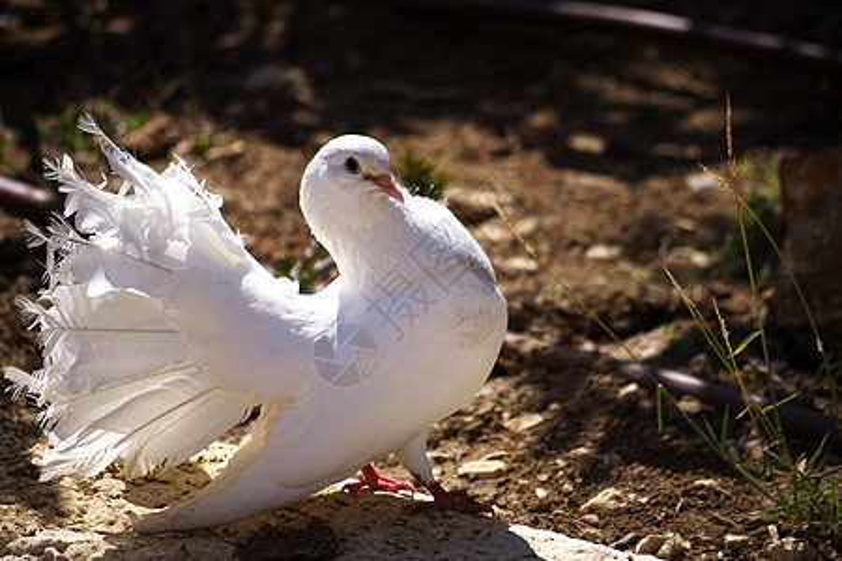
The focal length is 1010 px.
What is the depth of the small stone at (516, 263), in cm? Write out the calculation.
Edges: (499, 266), (538, 263)
Physical size ≈ 20.5 cm
Apparent size = √((538 − 499)² + (266 − 263)²) = 39 px
Depth = focal length × physical size / apparent size = 1010 × 20.5 / 39 = 530.9 cm
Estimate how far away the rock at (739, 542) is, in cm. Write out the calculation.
Edges: (723, 541), (751, 541)
Physical size ≈ 9.0 cm
Apparent size = 751 − 723 = 28 px
Depth = focal length × physical size / apparent size = 1010 × 9.0 / 28 = 324.6 cm
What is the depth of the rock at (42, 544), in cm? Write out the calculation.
Edges: (7, 544), (72, 544)
Physical size ≈ 18.7 cm
Apparent size = 72 − 7 = 65 px
Depth = focal length × physical size / apparent size = 1010 × 18.7 / 65 = 290.6 cm
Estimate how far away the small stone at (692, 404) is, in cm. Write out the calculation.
Edges: (679, 400), (701, 411)
Physical size ≈ 9.6 cm
Apparent size = √((701 − 679)² + (411 − 400)²) = 25 px
Depth = focal length × physical size / apparent size = 1010 × 9.6 / 25 = 387.8 cm
